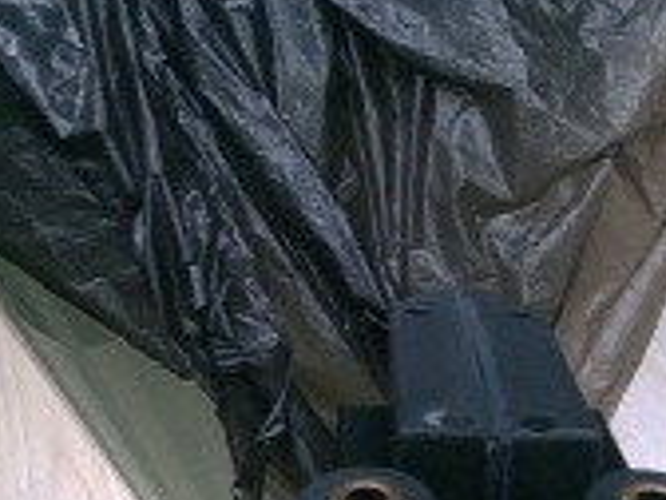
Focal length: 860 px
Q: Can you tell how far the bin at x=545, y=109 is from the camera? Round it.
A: 12 centimeters
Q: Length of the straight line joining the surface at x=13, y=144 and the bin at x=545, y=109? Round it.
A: 7 centimeters
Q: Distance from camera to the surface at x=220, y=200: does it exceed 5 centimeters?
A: yes
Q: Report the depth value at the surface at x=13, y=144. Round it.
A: 12 centimeters
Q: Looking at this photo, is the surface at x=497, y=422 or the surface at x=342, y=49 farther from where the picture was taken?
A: the surface at x=342, y=49
